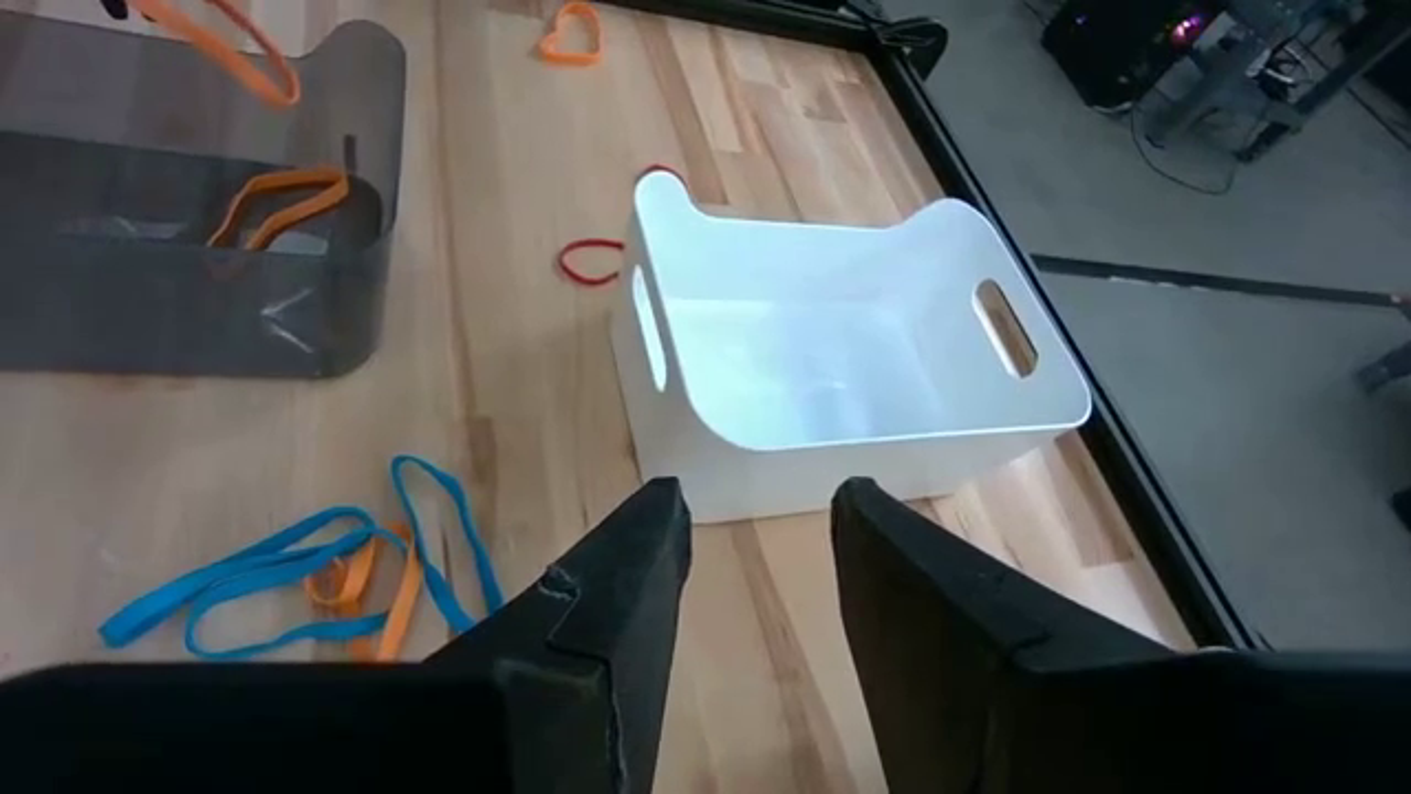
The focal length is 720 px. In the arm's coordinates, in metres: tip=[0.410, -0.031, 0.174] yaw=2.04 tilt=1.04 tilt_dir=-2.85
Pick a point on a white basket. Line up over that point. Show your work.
White basket: pixel (849, 376)
Where the gripper would land: (581, 752)
Gap right in the image ≈ 0.124 m
Gap up in the image ≈ 0.191 m
Image right, in the arm's axes = (cos(yaw), sin(yaw)) = (cos(2.04), sin(2.04)) = (-0.452, 0.892)
Image up, in the arm's axes = (-sin(yaw), cos(yaw)) = (-0.892, -0.452)
Move = gap right * image right + gap up * image up = 0.124 * (-0.452, 0.892) + 0.191 * (-0.892, -0.452) = (-0.226, 0.024) m
Goal = tip + move = (0.410, -0.031) + (-0.226, 0.024) = (0.184, -0.007) m
Distance to move = sqrt((-0.226)^2 + 0.024^2) = 0.227 m
Lined up to begin with (within 0.02 m)? 0.227 >= 0.02, so no
